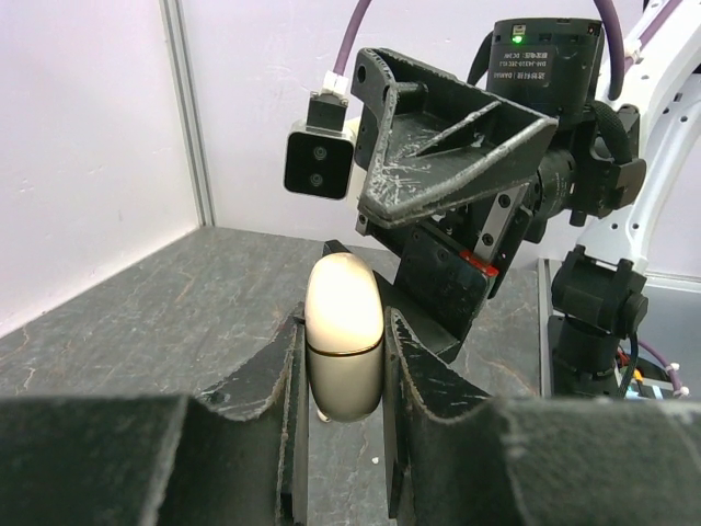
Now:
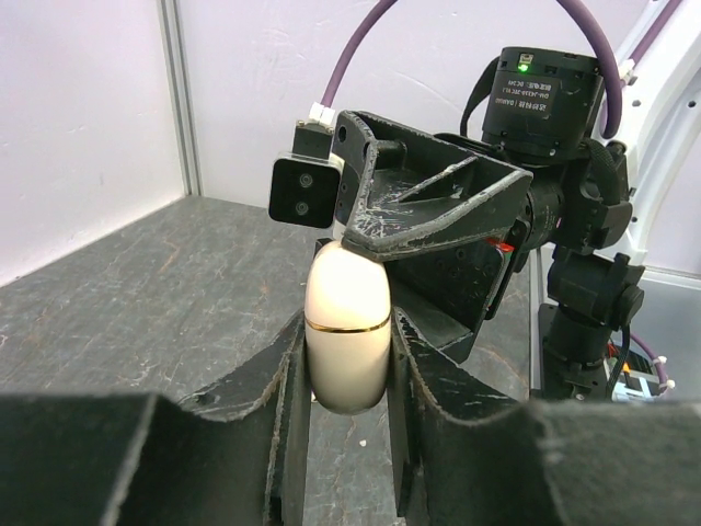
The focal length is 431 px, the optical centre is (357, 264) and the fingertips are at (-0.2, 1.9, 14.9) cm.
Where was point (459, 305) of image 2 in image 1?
[449, 317]
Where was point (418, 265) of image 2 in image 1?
[415, 275]
